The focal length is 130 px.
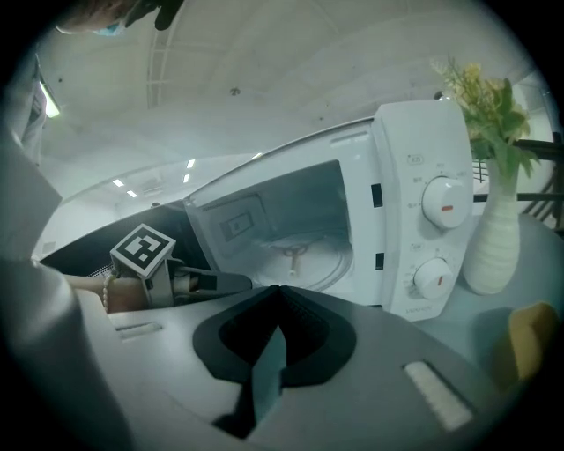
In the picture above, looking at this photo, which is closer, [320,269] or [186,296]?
[186,296]

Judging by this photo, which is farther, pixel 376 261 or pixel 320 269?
pixel 320 269

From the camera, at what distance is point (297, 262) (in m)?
0.287

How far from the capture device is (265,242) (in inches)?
17.67

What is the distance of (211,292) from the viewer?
0.144 meters

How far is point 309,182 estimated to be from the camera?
0.391 m

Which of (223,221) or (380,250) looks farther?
(223,221)

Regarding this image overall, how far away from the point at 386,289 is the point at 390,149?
0.154 meters

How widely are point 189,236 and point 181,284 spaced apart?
140 mm

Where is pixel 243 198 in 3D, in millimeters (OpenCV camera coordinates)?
(-110, -71, 398)

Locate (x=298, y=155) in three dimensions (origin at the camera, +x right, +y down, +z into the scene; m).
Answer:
(0.020, -0.070, 0.132)

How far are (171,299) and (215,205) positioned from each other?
0.222 meters

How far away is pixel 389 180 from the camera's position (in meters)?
0.093

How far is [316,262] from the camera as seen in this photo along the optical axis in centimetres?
26.3

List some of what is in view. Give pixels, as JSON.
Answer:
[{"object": "clear glass turntable plate", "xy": [295, 258]}]

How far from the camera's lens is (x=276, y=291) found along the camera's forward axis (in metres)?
0.093

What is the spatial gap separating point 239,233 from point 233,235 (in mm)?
25

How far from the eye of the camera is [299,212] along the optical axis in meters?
0.442
